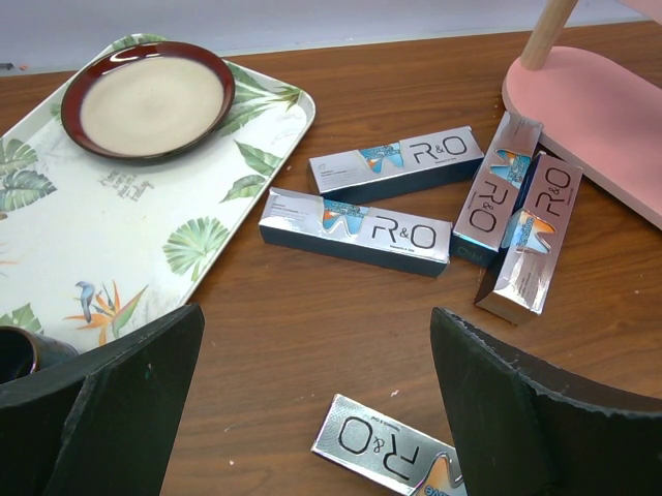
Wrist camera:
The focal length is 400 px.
how far is it the spot at (428, 169) to the spot at (407, 37)
(Unit: inches)
Answer: 10.9
how far is it the spot at (439, 230) to the spot at (365, 88)
(Unit: inches)
Answer: 9.9
how far is it the spot at (641, 174) to the spot at (199, 423)
(Unit: inches)
Answer: 20.8
What's the range from the camera to the spot at (199, 423) in inches?
Answer: 13.6
Looking at this photo, what's the depth of the spot at (407, 37) in inches?
Answer: 23.1
What's the camera depth reading for the spot at (365, 88) in inches?
Answer: 21.1
How far is the spot at (641, 174) from me, looking through this camera in inches?
Answer: 17.6
